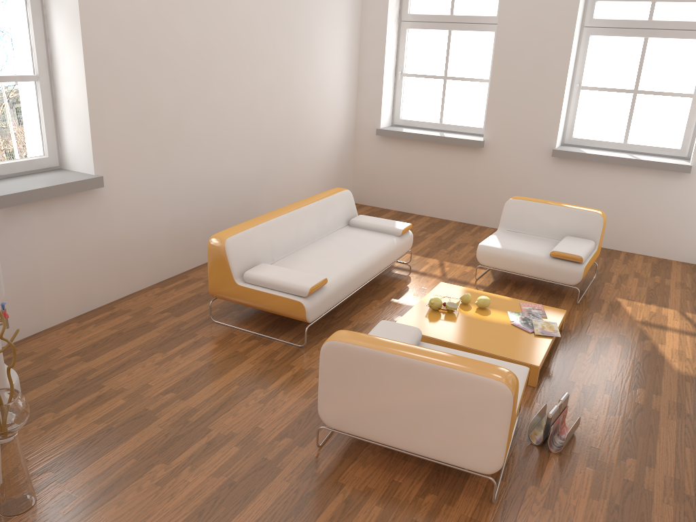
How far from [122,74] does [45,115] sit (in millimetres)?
601

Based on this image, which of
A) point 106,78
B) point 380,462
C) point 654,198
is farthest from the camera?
point 654,198

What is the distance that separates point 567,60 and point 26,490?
19.7 ft

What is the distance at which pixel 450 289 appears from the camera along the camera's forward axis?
4.82 meters

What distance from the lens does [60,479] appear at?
110 inches

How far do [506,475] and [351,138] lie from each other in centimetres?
535

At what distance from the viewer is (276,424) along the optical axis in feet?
10.7

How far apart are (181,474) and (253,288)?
1.53 m

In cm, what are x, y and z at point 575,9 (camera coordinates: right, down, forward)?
(230, -254, 609)

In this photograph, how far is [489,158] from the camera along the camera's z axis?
6917 mm

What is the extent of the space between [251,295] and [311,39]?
339 centimetres

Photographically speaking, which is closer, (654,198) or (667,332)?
(667,332)

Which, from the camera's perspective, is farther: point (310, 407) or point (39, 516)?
point (310, 407)

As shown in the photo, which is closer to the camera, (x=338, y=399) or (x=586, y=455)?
(x=338, y=399)

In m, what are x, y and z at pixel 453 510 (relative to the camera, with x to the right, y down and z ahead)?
(0.47, 1.13, 2.72)

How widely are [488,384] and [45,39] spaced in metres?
3.69

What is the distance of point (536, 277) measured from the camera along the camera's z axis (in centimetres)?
513

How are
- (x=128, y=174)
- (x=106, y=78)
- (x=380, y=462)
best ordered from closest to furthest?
(x=380, y=462)
(x=106, y=78)
(x=128, y=174)

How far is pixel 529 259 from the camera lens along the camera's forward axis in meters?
5.12

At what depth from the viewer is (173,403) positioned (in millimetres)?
3402

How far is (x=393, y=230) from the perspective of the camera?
5.43 metres

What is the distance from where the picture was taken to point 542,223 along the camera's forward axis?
5.59 m

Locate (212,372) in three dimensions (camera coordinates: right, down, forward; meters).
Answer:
(-0.84, 0.69, 3.74)
